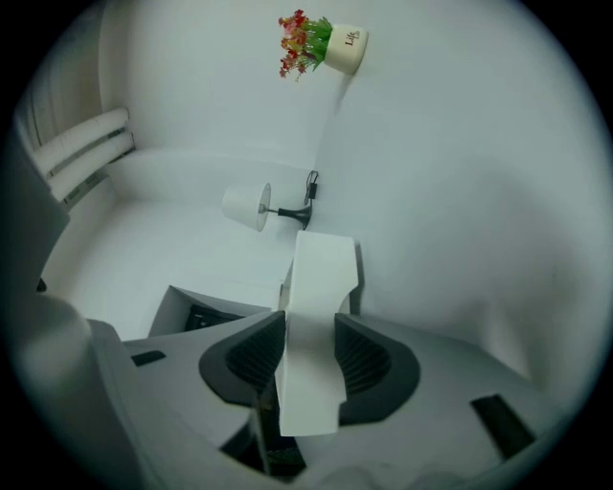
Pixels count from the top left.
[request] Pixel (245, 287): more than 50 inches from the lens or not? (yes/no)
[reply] no
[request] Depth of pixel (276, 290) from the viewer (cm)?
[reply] 64.7 centimeters
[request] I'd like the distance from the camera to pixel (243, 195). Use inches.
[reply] 20.3 inches
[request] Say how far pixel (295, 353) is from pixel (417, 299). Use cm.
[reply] 10.2 centimeters
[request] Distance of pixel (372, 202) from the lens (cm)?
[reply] 14.4 centimeters
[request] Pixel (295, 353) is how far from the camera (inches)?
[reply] 4.0 inches
